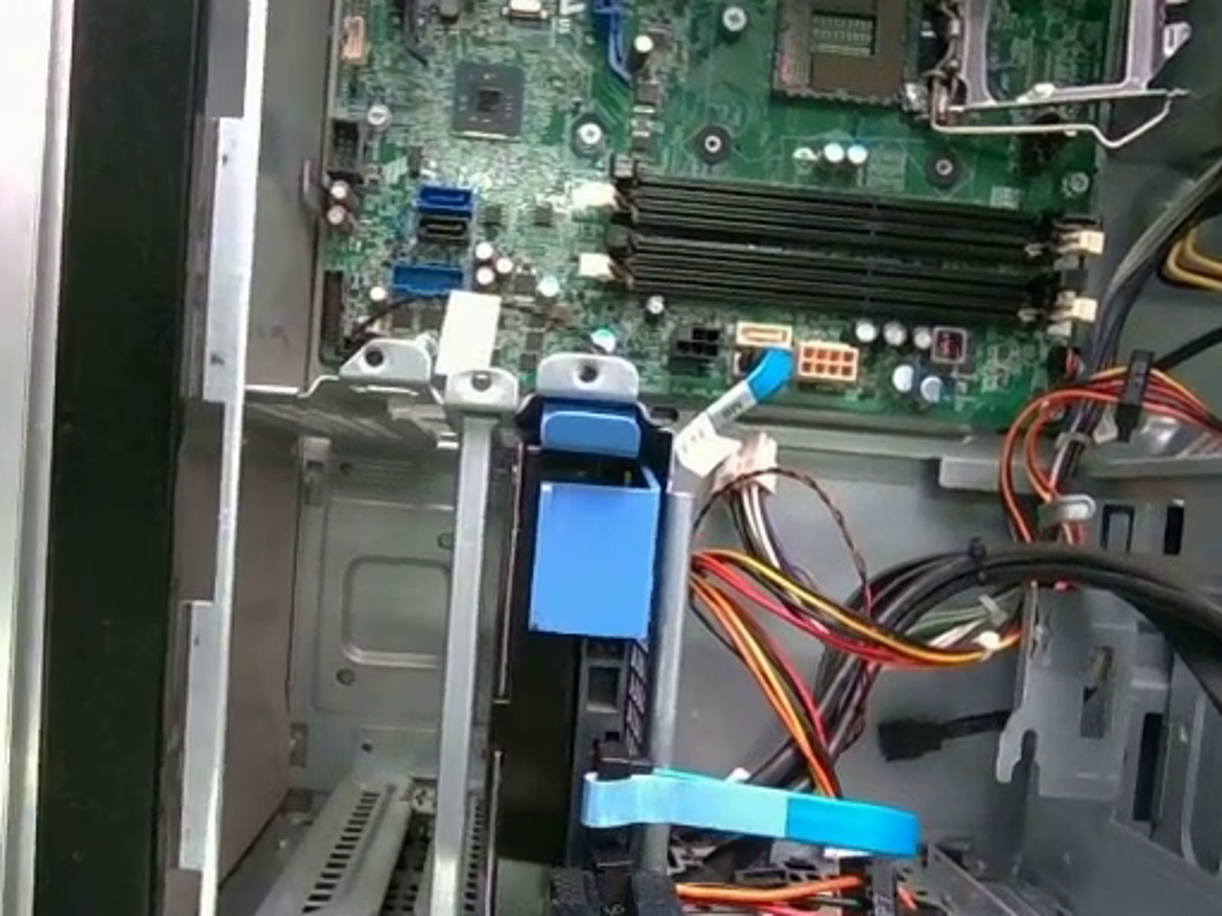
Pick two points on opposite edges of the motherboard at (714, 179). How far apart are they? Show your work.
Real size ≈ 24.5 cm
Edges: (329, 150), (1092, 208)
Size in pixels = √((1092 - 329)² + (208 - 150)²) = 765 px
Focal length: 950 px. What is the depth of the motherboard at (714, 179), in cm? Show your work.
Distance from the camera = focal length × real size / size in pixels = 950 × 24.5 / 765 = 30.4 cm
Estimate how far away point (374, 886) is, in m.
0.23
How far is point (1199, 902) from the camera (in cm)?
23.8
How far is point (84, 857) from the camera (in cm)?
14.7
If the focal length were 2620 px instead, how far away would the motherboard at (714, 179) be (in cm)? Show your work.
Distance from the camera = focal length × real size / size in pixels = 2620 × 24.5 / 765 = 83.9 cm
